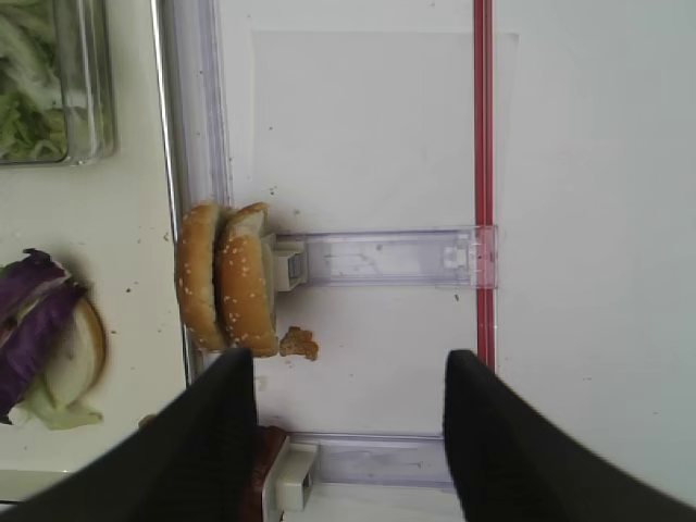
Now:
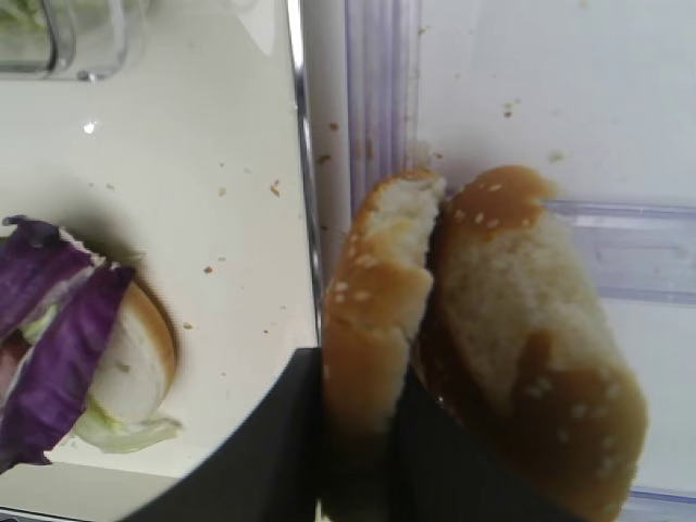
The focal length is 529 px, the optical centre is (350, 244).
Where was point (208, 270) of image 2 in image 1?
[128, 290]
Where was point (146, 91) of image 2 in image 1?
[106, 190]
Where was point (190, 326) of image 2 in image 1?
[115, 332]
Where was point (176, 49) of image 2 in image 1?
[123, 170]
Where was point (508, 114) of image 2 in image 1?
[272, 193]
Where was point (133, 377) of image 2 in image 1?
[75, 362]
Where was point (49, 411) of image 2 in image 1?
[22, 364]
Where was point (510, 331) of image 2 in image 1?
[225, 238]
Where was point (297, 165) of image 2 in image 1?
[177, 223]
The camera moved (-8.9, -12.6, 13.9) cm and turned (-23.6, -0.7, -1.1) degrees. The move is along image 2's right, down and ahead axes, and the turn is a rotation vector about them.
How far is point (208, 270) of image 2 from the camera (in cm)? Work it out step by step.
In image 1: (128, 290)
Lens distortion: small
With the camera's turn undone = (128, 290) rotated by (23.6, 0.7, 1.1) degrees = (125, 61)
Disparity in y = 61 - 270 = -209 px
Pixels from centre = 61 - 244 = -183 px
Depth = (focal length · move down - pixels from centre · move ahead) / disparity = (529 · (-12.6) - (-183) · 13.9) / (-209) = (-6665.4 - (-2543.7)) / (-209) = -4121.7 / (-209) = 19.7 cm
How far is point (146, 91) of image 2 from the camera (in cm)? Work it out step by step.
In image 1: (106, 190)
Lens distortion: small
With the camera's turn undone = (106, 190) rotated by (23.6, 0.7, 1.1) degrees = (83, -59)
Disparity in y = -59 - 91 = -150 px
Pixels from centre = -59 - 244 = -303 px
Depth = (focal length · move down - pixels from centre · move ahead) / disparity = (529 · (-12.6) - (-303) · 13.9) / (-150) = (-6665.4 - (-4211.7)) / (-150) = -2453.7 / (-150) = 16.4 cm
